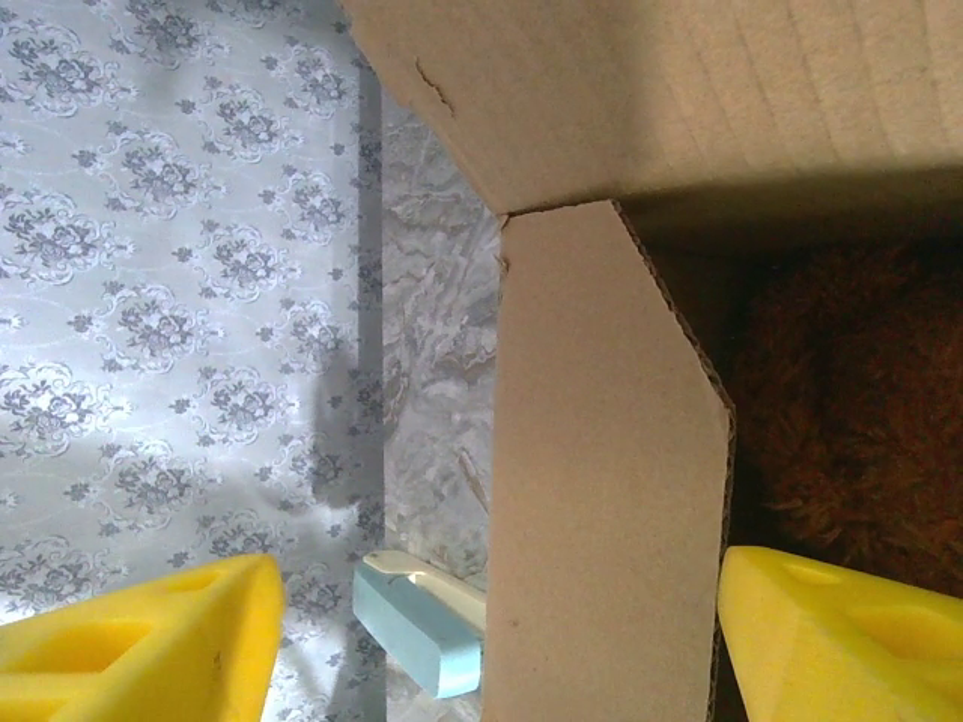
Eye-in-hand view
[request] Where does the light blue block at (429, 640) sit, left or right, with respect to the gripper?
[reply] Left.
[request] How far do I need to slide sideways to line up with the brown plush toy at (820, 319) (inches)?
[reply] Right: 3.6in.
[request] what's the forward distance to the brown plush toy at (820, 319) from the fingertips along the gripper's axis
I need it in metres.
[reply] 0.086m.
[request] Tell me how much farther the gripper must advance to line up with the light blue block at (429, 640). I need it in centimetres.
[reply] 16.6cm.
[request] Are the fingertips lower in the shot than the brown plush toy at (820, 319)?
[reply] Yes.
